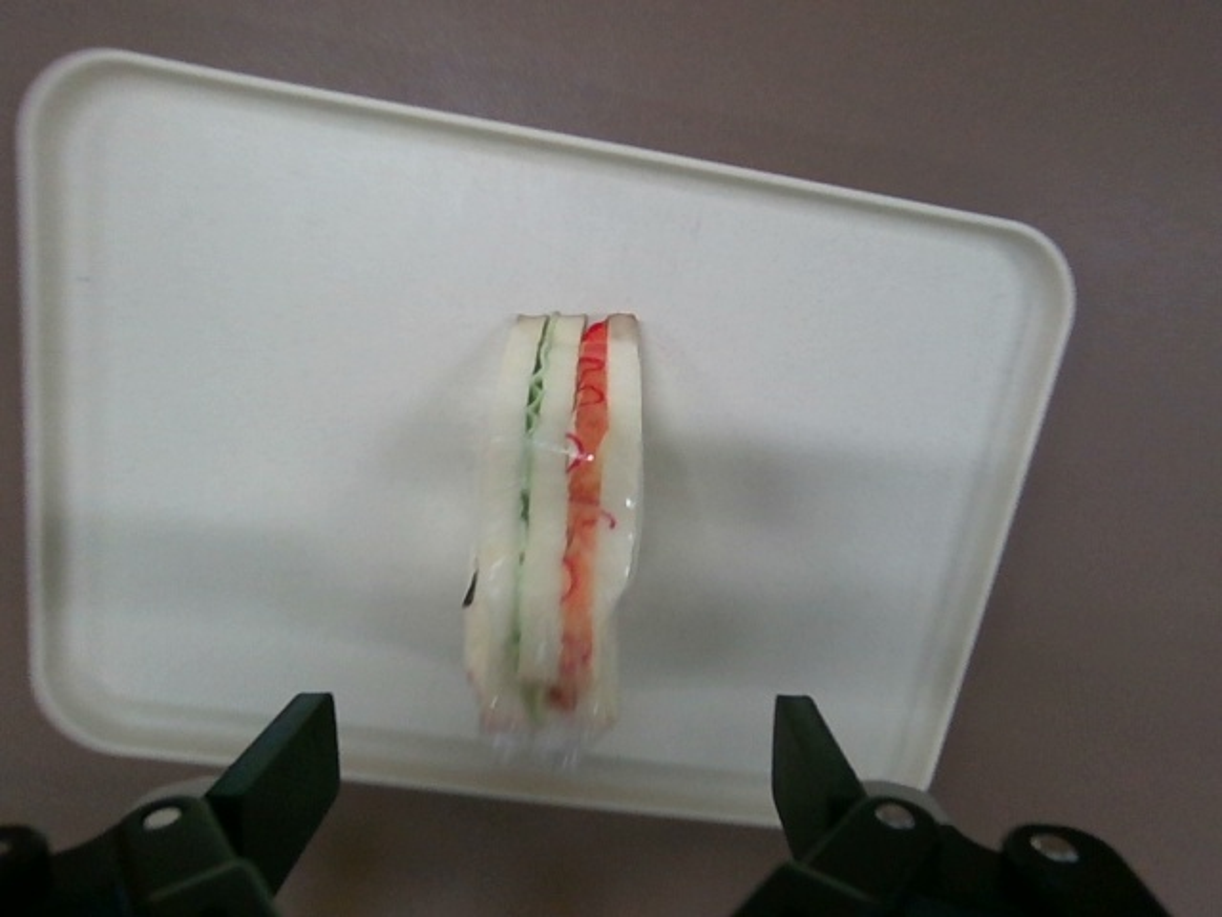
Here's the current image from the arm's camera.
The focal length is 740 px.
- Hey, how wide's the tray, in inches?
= 10.9
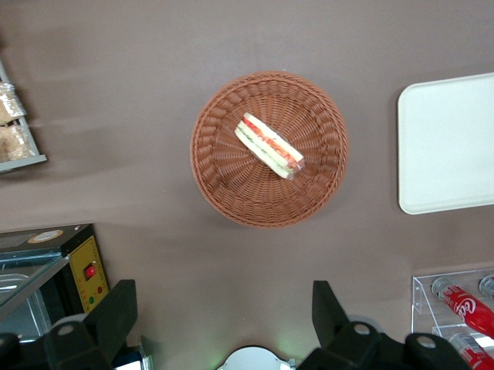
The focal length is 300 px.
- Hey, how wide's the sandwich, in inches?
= 2.0
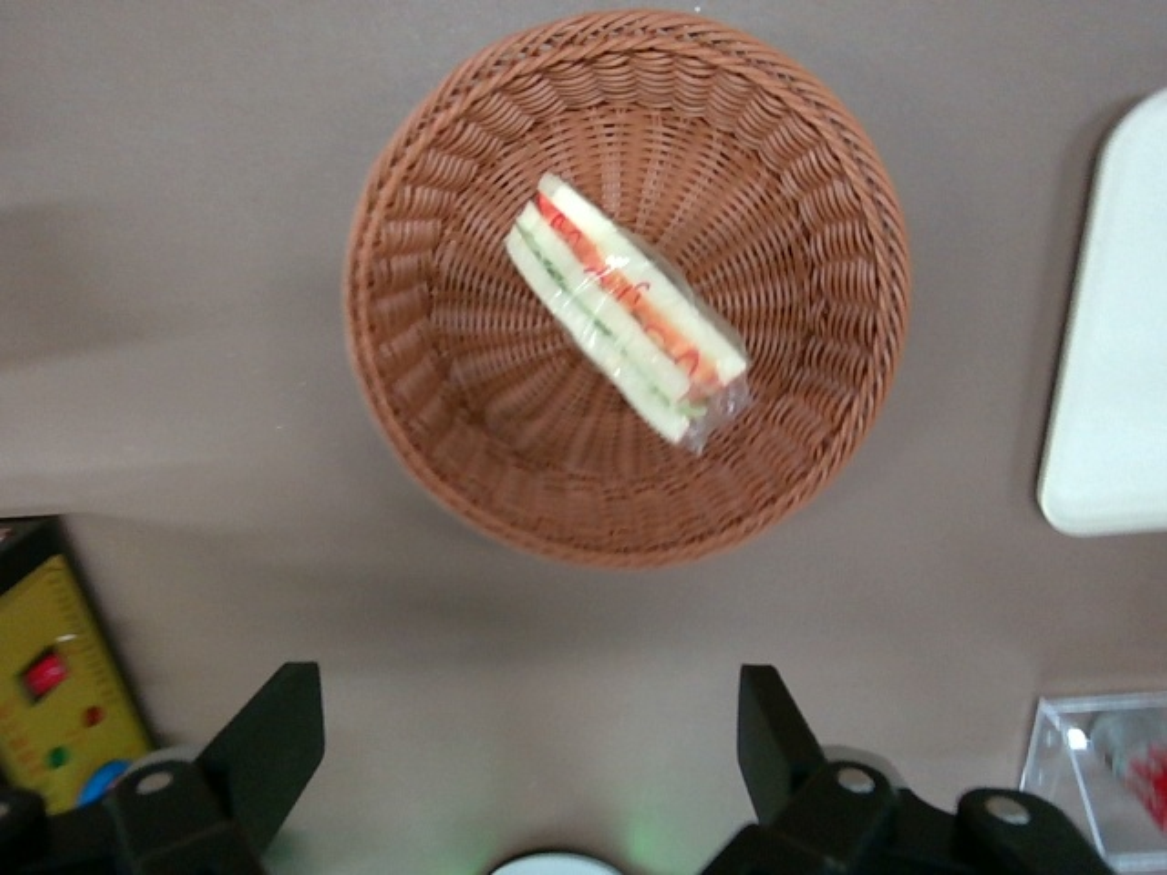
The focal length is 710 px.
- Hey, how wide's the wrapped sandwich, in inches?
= 2.1
